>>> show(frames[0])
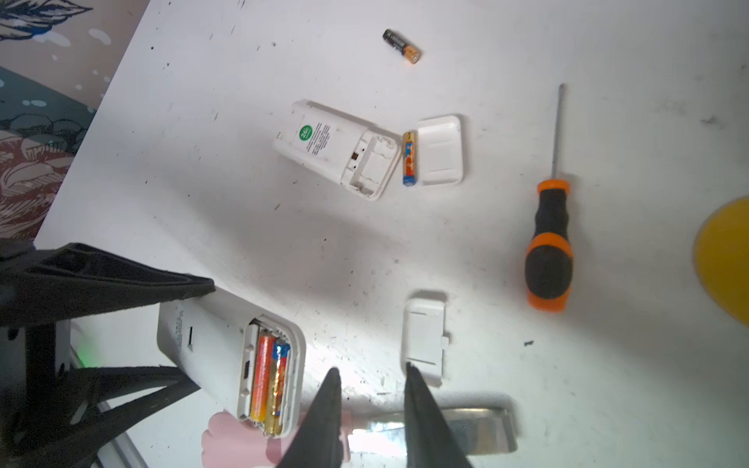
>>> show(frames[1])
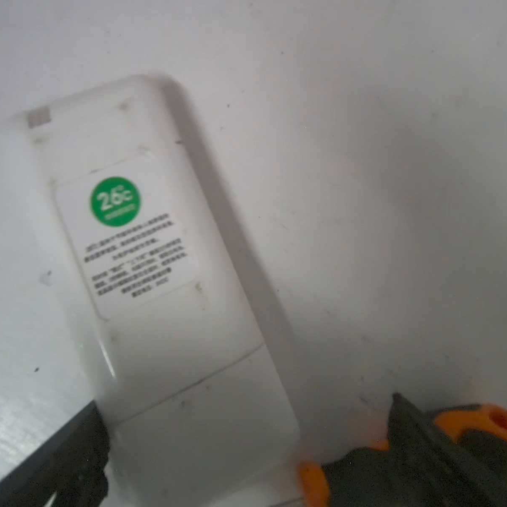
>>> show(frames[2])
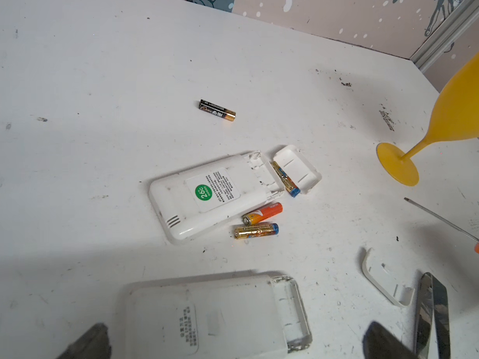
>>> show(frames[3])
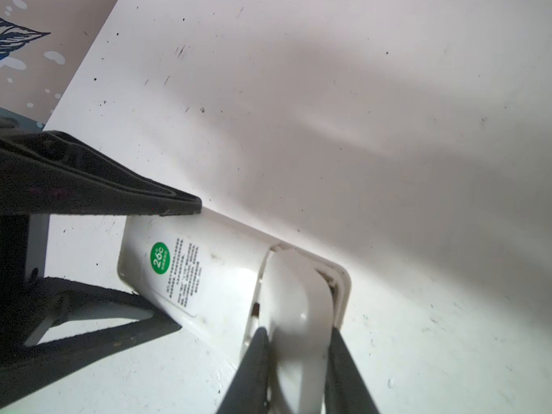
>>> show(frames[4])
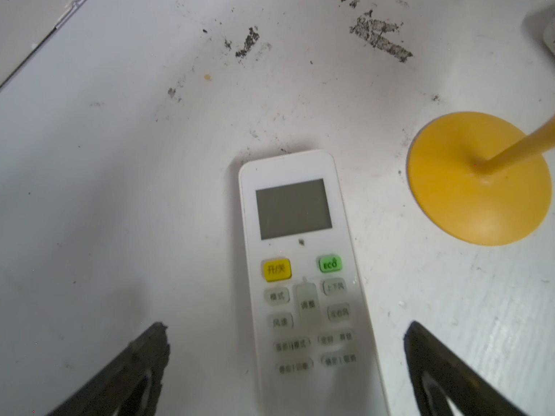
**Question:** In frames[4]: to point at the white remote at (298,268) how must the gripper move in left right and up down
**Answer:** Right 0.9 centimetres, then up 0.5 centimetres

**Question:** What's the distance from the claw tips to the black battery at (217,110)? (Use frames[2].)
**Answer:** 24.6 centimetres

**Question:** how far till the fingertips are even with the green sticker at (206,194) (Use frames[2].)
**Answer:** 13.7 centimetres

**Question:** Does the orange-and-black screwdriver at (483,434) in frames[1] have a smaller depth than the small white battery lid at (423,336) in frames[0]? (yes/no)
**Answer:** Yes

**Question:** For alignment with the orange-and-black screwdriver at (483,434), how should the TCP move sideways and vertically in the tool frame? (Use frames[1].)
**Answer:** Right 7.8 centimetres, then down 0.6 centimetres

